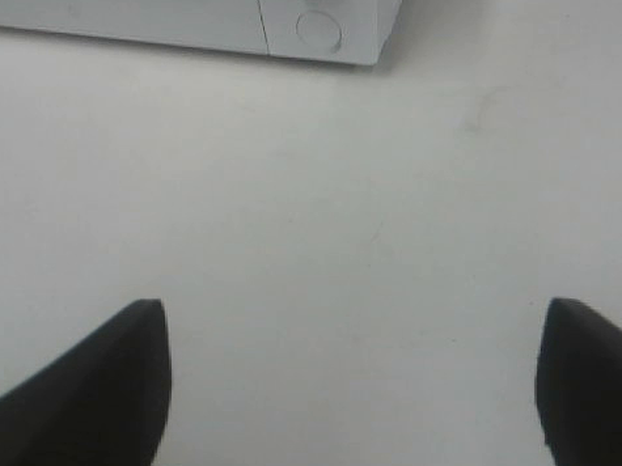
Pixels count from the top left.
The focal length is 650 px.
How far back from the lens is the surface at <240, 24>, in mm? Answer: 518 mm
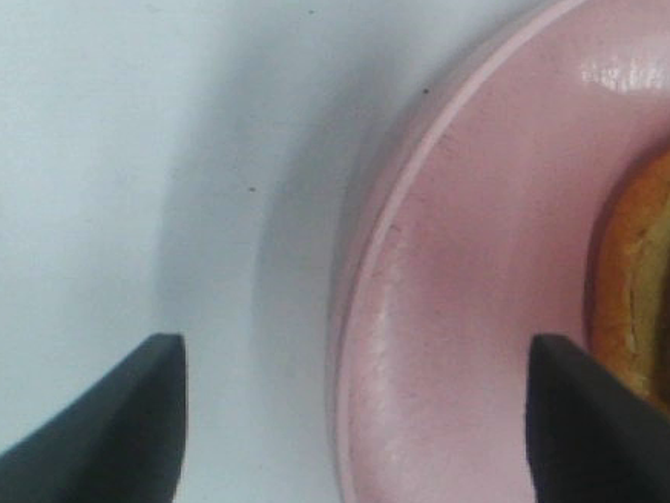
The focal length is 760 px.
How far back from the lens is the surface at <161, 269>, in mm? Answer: 178 mm
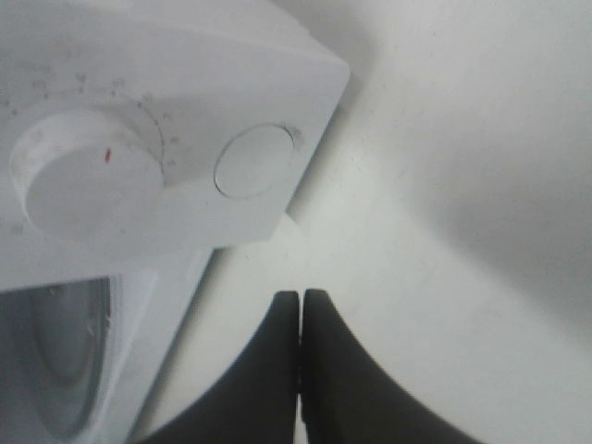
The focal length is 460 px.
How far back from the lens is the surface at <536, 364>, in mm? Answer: 146 mm
